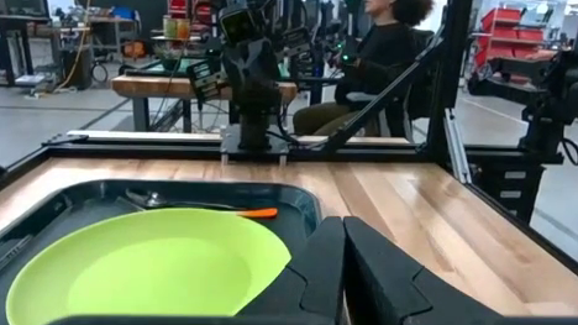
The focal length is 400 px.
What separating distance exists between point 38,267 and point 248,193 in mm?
286

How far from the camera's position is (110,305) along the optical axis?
364 millimetres

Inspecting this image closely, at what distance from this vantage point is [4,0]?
15.273 ft

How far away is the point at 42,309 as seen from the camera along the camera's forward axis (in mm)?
346

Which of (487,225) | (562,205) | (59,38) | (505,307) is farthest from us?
(59,38)

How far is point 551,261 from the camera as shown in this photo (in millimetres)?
466

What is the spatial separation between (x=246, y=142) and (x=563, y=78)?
630 millimetres

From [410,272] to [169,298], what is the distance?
13.84 inches

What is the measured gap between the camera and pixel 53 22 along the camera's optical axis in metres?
4.828

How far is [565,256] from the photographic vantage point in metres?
0.473

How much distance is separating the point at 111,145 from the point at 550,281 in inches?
29.09

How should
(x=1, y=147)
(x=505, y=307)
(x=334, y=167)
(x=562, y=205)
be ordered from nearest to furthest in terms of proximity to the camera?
(x=505, y=307)
(x=334, y=167)
(x=562, y=205)
(x=1, y=147)

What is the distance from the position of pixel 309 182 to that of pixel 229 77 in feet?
0.720

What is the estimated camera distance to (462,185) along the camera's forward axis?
695 millimetres

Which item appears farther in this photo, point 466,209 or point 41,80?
point 41,80

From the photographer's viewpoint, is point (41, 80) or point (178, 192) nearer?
point (178, 192)

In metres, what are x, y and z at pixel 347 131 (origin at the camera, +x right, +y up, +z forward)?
(0.115, 0.060, 0.772)

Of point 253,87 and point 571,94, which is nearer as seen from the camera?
point 253,87

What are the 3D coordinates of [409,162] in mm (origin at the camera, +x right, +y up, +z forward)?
(246, 0, 803)

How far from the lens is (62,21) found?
4869 millimetres

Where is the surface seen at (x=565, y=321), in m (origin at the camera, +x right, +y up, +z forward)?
(0.025, -0.014, 0.034)

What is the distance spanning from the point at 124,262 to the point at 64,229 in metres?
0.127

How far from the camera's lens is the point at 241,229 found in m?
0.480
